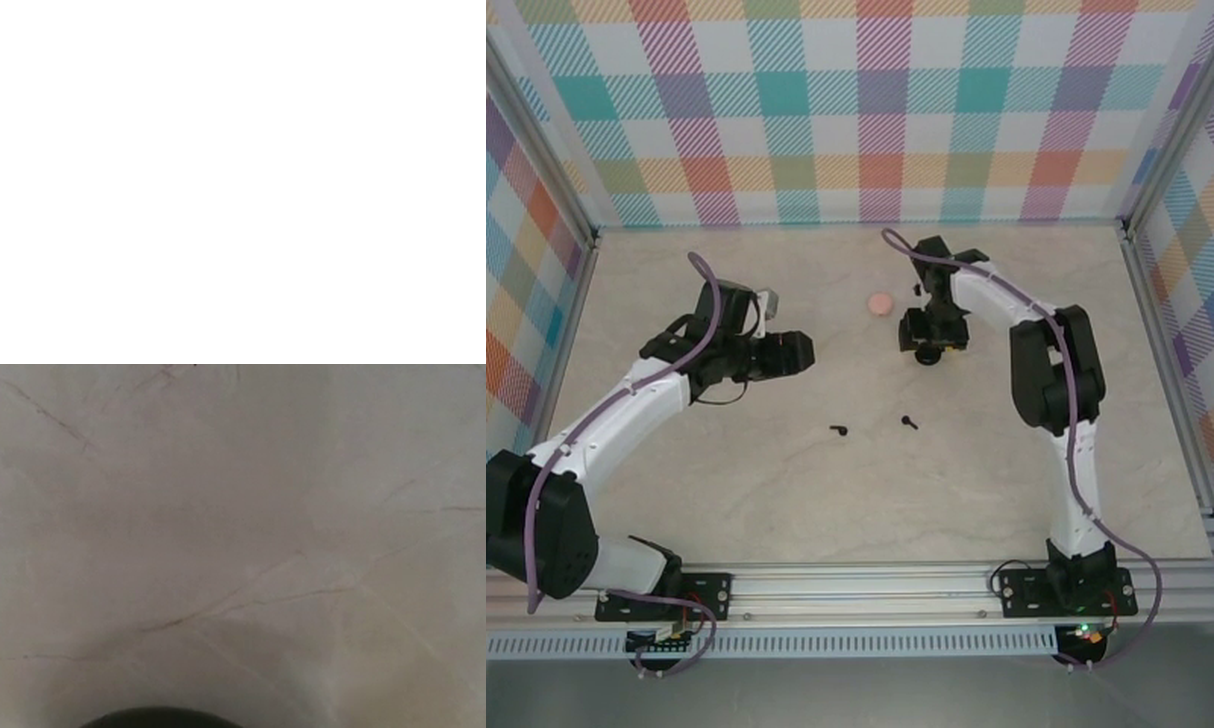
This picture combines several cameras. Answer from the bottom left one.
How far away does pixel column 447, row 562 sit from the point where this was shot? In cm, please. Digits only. 9
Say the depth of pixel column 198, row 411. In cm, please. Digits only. 8
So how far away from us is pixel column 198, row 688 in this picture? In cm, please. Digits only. 10
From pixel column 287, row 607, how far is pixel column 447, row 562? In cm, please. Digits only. 2
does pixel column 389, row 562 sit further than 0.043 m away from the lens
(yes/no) yes
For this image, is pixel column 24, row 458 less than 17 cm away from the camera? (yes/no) yes
